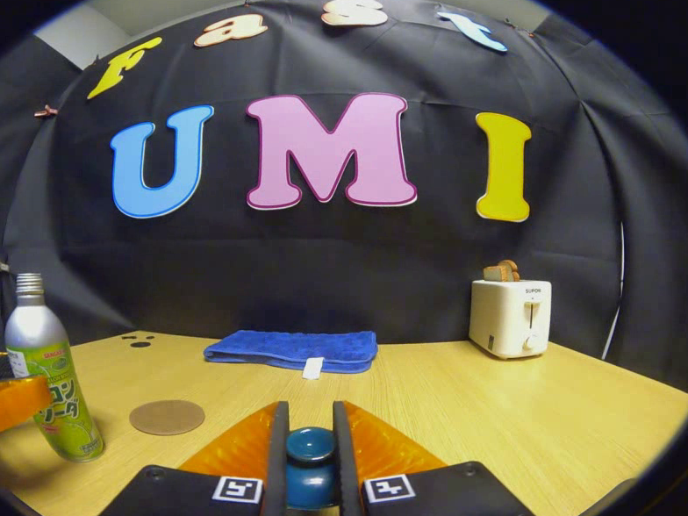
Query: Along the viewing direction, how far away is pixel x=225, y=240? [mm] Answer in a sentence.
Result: The estimated depth of pixel x=225, y=240 from the camera is 608 mm.
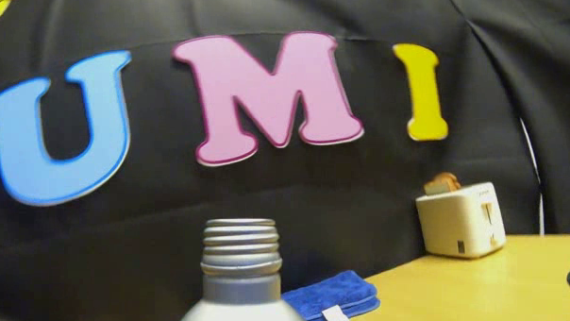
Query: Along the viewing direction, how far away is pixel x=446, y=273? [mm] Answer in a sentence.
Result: The estimated depth of pixel x=446, y=273 from the camera is 487 mm.
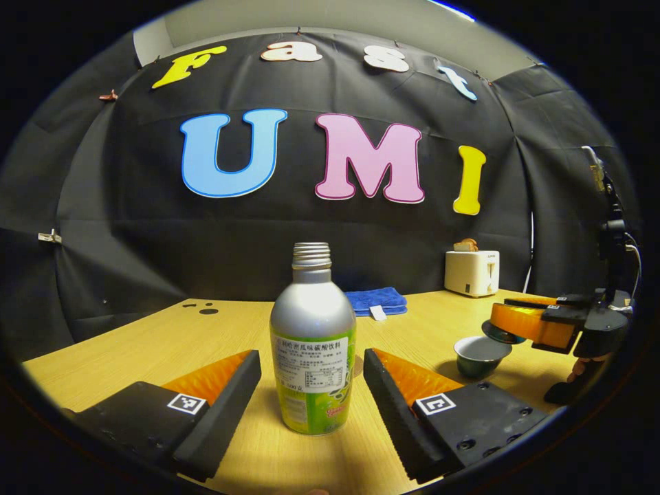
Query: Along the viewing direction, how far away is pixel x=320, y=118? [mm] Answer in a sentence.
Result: The estimated depth of pixel x=320, y=118 from the camera is 511 mm.
